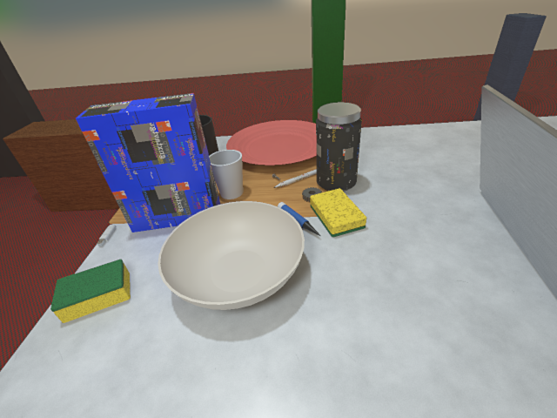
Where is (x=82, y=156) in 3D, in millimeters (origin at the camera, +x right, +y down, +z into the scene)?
(-1095, -294, 1675)

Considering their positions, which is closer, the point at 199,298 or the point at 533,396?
the point at 533,396

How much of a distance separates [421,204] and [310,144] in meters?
0.321

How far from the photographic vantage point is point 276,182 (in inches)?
25.02

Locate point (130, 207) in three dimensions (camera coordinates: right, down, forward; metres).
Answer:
(-0.249, -0.002, 0.507)

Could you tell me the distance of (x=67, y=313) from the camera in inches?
15.26

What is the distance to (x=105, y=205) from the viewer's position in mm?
1876

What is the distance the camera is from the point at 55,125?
1728 millimetres

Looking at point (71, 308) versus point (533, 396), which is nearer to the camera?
point (533, 396)

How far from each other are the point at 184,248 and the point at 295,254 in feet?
0.547

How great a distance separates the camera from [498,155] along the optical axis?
44.1cm

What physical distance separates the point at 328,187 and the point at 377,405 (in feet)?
1.218

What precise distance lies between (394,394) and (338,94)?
2.090m

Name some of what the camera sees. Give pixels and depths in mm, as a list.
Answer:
- jar [338, 145]: 523 mm
- cup [228, 172]: 555 mm
- pen [296, 178]: 625 mm
- marker [300, 219]: 505 mm

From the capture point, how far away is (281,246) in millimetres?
453

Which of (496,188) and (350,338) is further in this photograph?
(496,188)

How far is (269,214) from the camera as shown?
0.478 meters

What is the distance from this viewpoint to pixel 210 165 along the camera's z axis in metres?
0.529
